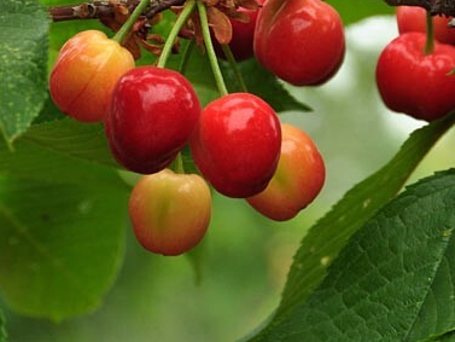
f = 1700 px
Of point [124, 103] and point [412, 92], the one sitting further away is point [412, 92].
The photo places the green stem near [211, 51] at a depth of 13.7 inches.
From where the picture was taken, point [395, 231] is about 14.3 inches away.
The distance between the lens and point [122, 32] is 13.5 inches.
